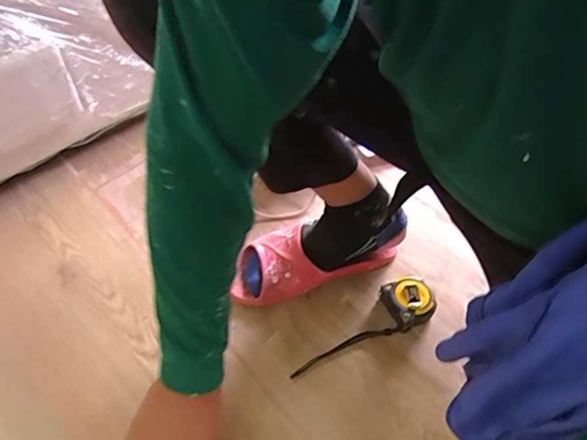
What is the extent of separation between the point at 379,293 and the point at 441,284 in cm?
9.6

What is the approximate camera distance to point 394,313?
68.7cm

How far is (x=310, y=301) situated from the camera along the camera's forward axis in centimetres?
72.3

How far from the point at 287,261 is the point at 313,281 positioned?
0.049m

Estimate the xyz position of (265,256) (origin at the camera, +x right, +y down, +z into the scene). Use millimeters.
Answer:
(-42, 54, 729)

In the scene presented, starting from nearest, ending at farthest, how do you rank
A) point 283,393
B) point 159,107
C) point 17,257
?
point 159,107 → point 283,393 → point 17,257

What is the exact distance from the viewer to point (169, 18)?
28.6 cm

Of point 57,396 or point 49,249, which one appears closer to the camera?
point 57,396

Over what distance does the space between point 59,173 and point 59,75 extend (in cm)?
21.3

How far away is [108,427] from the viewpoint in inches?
24.35

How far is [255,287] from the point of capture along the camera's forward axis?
709 millimetres

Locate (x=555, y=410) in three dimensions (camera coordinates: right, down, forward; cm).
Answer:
(15.4, 11.2, 28.6)

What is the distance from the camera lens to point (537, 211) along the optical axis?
312 millimetres

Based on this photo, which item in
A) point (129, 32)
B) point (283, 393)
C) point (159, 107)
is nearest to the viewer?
point (159, 107)

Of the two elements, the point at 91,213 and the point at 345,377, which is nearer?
the point at 345,377

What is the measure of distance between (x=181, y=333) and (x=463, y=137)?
0.298 meters

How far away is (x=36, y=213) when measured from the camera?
0.863 m

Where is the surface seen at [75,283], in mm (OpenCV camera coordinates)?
(-339, 99, 757)

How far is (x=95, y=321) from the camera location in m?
0.719

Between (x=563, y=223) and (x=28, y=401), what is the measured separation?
0.665 m

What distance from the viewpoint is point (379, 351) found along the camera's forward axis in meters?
0.669

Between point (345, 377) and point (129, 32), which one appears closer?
point (129, 32)

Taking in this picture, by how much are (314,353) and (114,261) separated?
0.356m
